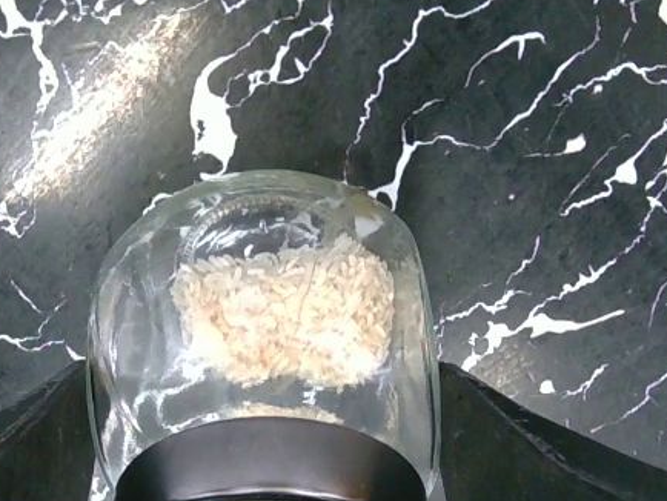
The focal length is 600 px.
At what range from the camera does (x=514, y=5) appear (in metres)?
0.201

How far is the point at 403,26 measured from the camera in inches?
7.87

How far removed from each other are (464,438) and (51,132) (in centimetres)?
16.5

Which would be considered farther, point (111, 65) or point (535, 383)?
point (535, 383)

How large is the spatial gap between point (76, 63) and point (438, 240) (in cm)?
13.6

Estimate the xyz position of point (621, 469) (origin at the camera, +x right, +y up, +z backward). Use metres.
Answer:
(0.039, -0.030, -0.084)

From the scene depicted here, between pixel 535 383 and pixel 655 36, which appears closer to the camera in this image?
pixel 655 36

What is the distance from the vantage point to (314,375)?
11.3 cm

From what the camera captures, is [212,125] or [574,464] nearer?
[574,464]

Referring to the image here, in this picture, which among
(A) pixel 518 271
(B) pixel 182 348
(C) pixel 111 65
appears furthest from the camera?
(A) pixel 518 271

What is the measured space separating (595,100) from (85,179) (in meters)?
0.173

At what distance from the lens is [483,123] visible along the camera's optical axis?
20.9cm

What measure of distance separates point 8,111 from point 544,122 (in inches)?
7.07

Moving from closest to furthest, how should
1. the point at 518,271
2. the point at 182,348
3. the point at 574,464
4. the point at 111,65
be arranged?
the point at 574,464 → the point at 182,348 → the point at 111,65 → the point at 518,271

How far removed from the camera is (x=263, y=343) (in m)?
0.114

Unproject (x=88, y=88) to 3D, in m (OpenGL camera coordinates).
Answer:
(-0.081, 0.054, -0.197)

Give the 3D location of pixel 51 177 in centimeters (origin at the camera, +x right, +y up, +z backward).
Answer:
(-9.8, 2.6, -20.3)

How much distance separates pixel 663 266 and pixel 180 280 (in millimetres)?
182

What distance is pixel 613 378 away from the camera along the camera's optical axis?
23.6 cm

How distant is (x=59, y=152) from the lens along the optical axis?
0.661ft

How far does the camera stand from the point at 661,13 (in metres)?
0.205

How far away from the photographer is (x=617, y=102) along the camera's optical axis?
0.210 meters

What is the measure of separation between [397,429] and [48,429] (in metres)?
0.066
